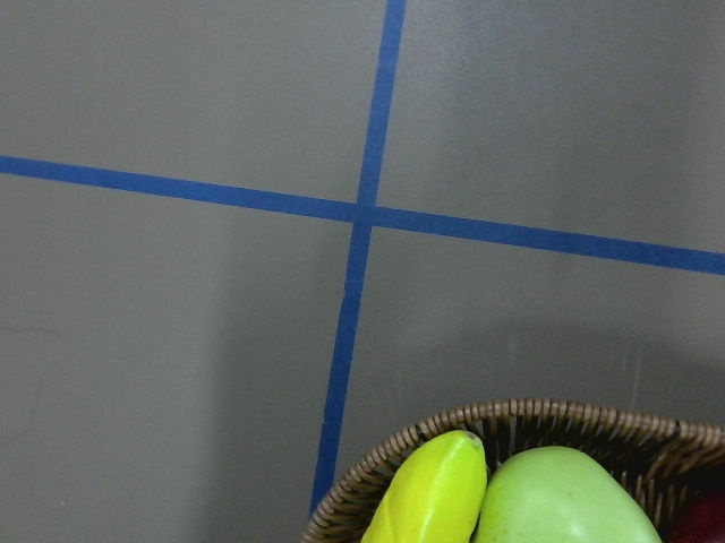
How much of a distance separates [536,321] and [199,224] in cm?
18.4

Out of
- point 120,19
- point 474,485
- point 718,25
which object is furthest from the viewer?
point 120,19

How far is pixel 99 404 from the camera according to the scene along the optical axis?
0.962 feet

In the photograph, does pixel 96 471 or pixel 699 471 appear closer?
pixel 699 471

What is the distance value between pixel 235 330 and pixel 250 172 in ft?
0.282

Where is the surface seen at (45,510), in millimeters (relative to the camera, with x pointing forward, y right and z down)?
(297, -181, 138)

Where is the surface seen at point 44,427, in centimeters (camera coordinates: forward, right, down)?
(29.8, -18.2, 9.0)

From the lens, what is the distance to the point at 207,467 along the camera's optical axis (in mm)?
284

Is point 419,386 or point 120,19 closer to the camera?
point 419,386

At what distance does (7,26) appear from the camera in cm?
30.2

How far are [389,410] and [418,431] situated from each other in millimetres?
46

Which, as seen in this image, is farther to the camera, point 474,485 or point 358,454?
point 358,454

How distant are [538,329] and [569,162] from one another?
0.085 metres

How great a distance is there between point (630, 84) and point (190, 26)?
23.2cm

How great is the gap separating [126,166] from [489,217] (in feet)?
0.659

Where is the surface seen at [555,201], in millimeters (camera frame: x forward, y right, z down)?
(260, 96, -34)

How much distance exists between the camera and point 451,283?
0.875 ft

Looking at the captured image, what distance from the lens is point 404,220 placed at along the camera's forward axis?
270 millimetres

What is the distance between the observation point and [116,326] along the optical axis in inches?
11.50

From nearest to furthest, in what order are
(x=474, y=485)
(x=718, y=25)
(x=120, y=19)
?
(x=474, y=485), (x=718, y=25), (x=120, y=19)

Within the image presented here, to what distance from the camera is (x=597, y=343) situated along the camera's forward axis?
10.12 inches

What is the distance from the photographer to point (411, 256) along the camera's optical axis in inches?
10.62

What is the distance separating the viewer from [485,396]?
0.264 m
